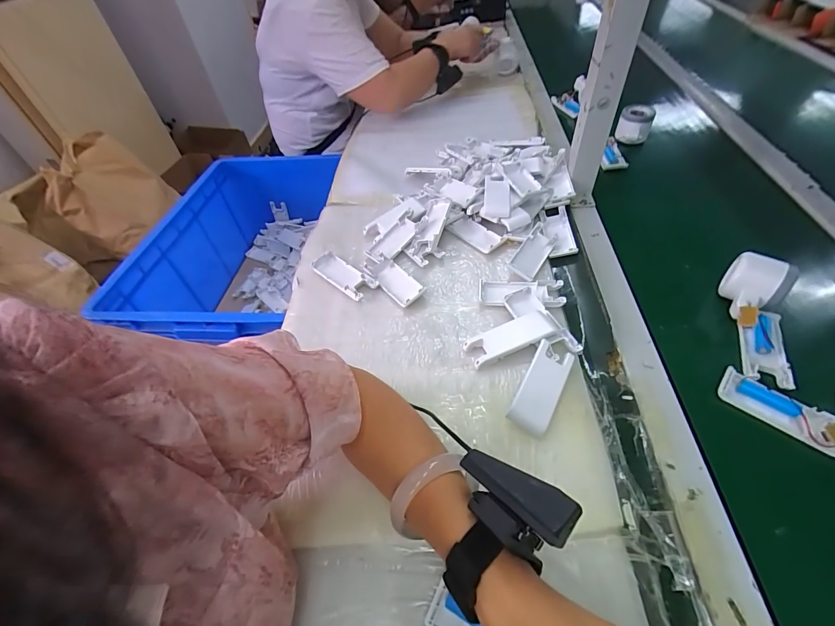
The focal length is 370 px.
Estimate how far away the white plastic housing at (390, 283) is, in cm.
51.2
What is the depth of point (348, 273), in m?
0.521
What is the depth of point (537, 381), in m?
0.377
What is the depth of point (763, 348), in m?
0.408
